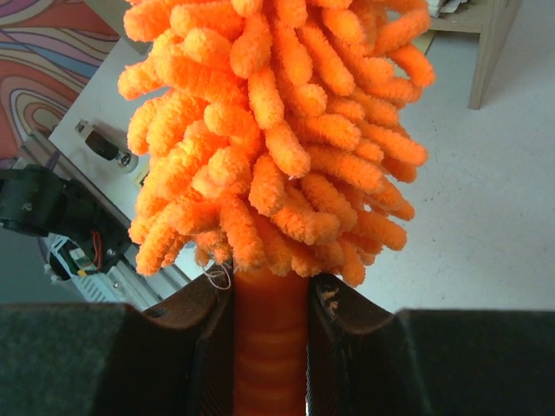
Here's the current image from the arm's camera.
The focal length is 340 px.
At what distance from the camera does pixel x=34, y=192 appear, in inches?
17.1 in
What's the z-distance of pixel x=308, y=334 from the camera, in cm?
10.2 cm
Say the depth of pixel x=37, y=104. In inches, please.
27.5 in
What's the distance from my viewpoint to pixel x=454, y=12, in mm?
278 mm
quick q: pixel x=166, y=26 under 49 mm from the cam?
no
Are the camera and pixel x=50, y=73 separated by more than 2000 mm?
no
